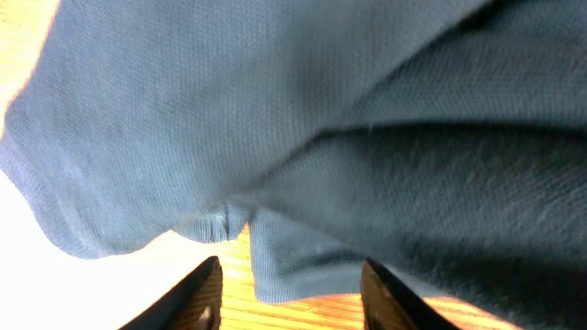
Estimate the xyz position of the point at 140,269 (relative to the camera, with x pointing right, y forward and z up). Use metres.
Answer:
(-0.080, 0.154, -0.054)

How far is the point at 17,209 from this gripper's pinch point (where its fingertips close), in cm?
13.4

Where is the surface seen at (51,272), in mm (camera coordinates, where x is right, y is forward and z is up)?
(-126, 153, -56)

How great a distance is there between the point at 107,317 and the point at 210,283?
0.435ft

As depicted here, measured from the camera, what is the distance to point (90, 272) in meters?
0.154

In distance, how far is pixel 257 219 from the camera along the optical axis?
134 mm

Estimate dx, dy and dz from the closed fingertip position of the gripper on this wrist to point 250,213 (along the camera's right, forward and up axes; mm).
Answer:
(-18, 37, 13)

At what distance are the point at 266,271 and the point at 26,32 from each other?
13.3cm

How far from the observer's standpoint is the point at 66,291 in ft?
0.523

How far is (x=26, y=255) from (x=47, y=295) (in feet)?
0.093

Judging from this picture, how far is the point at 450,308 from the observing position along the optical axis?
0.171 metres

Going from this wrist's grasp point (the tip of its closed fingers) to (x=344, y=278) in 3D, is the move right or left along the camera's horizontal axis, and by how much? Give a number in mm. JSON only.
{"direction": "right", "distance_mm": 26}

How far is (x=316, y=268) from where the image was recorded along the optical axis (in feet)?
0.470

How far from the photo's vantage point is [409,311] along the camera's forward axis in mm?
61

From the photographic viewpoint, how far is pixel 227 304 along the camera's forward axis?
0.547ft

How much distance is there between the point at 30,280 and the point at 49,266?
1.7 cm

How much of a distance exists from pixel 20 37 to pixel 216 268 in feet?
0.355

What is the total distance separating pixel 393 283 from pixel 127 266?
138 mm

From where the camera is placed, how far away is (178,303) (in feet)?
0.208

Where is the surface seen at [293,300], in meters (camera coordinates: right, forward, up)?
(0.000, 0.153, -0.069)

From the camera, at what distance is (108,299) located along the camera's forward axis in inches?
6.41
